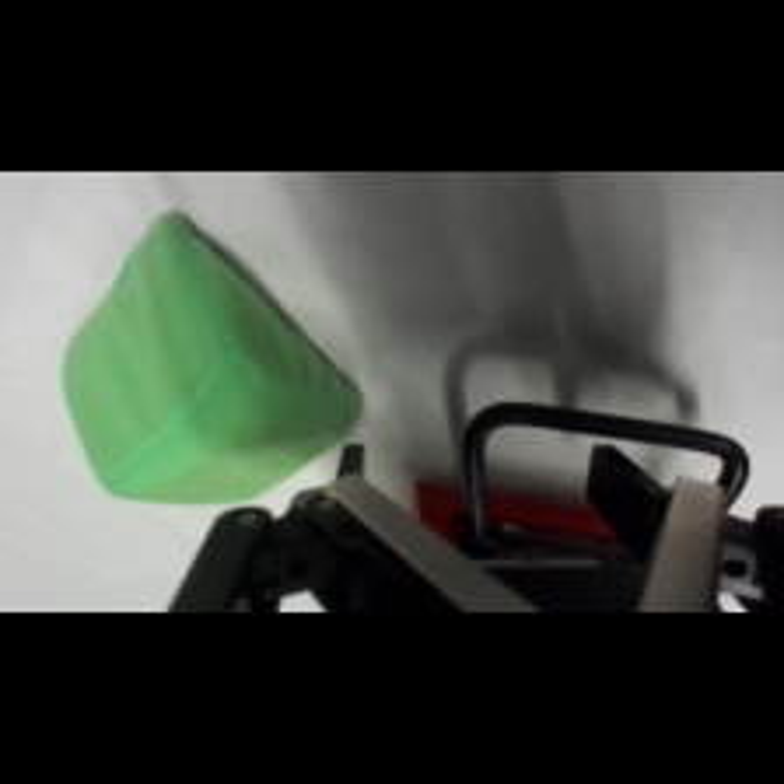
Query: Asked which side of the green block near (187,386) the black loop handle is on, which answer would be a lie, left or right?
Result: left
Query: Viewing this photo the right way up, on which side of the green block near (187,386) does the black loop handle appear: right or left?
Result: right
